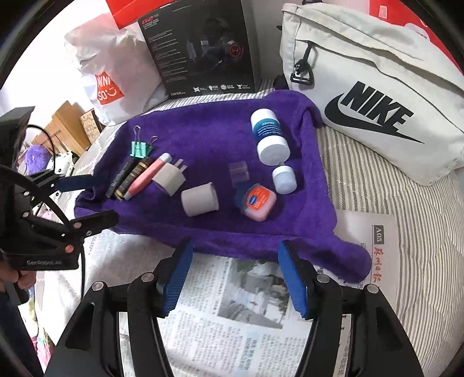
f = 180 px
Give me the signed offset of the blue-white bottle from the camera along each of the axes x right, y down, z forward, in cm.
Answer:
(3.7, -6.6, 18.5)
